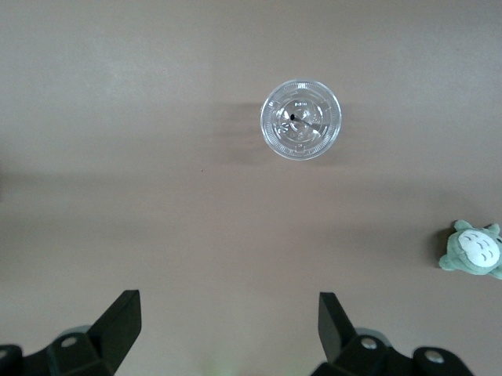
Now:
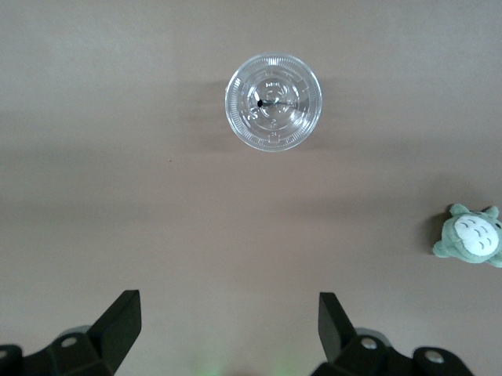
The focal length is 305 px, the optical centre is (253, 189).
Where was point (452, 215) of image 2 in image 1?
[456, 230]
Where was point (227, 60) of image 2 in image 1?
[258, 86]
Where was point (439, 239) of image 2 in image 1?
[445, 253]
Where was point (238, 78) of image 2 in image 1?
[272, 98]
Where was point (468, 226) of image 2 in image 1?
[471, 239]
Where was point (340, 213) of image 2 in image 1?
[353, 224]
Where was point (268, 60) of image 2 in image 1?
[298, 84]
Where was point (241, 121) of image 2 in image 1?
[274, 134]
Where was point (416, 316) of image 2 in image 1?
[425, 328]
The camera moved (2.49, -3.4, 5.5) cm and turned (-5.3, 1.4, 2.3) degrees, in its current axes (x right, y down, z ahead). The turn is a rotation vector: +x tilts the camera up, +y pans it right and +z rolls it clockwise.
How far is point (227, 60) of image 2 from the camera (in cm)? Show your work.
Same point in image 1: (258, 86)
Lens distortion: small
Without the rotation = (258, 86) rotated by (5.3, -1.4, -2.3) degrees = (246, 53)
Disparity in x = 246 − 227 = 19 px
Pixels from centre = 246 − 253 = -7 px
Depth = (focal length × move right − pixels from centre × move ahead) / disparity = (305 × 2.49 − (-7) × 5.5) / 19 = (759.45 − (-38.5)) / 19 = 797.95 / 19 = 42.0 cm
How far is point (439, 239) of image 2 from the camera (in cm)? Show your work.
Same point in image 1: (445, 253)
Lens distortion: small
Without the rotation = (445, 253) rotated by (5.3, -1.4, -2.3) degrees = (434, 216)
Disparity in y = 216 − 239 = -23 px
Pixels from centre = 216 − 189 = 27 px
Depth = (focal length × move down − pixels from centre × move ahead) / disparity = (305 × (-3.4) − 27 × 5.5) / (-23) = (-1037 − 148.5) / (-23) = -1185.5 / (-23) = 51.5 cm
